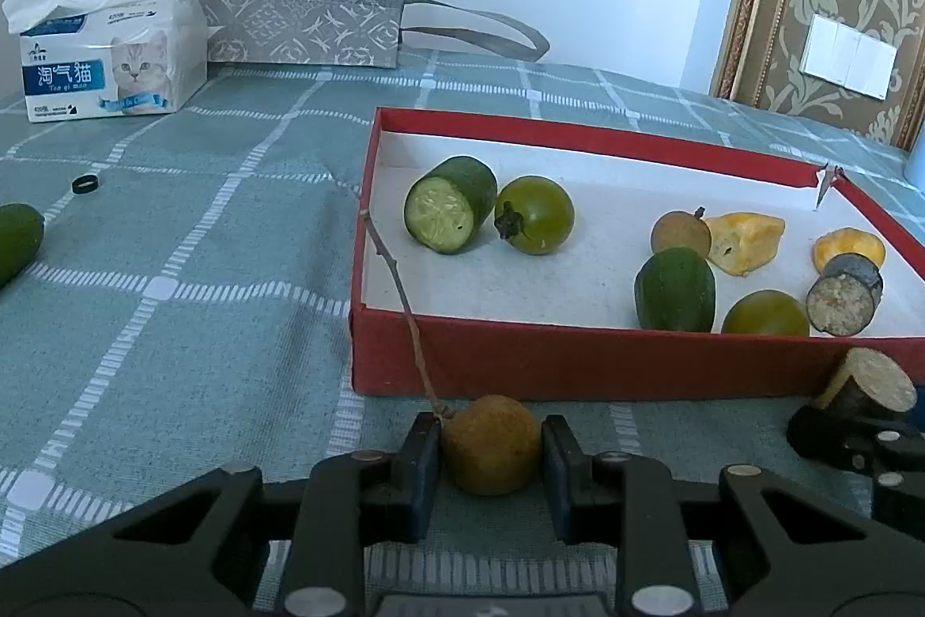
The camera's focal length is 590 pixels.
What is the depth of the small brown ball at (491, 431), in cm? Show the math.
Physical size ≈ 2.6 cm
Edges: (491, 395), (491, 495)
Size in pixels = 495 - 395 = 100 px
Distance = focal length · physical size / size in pixels = 590 · 2.6 / 100 = 15.3 cm
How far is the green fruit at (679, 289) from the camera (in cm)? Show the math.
Physical size ≈ 3.1 cm
Edges: (634, 289), (715, 289)
Size in pixels = 715 - 634 = 81 px
Distance = focal length · physical size / size in pixels = 590 · 3.1 / 81 = 22.6 cm
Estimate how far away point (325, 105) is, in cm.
40.7
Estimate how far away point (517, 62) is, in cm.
59.7
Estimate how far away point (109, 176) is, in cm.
27.6
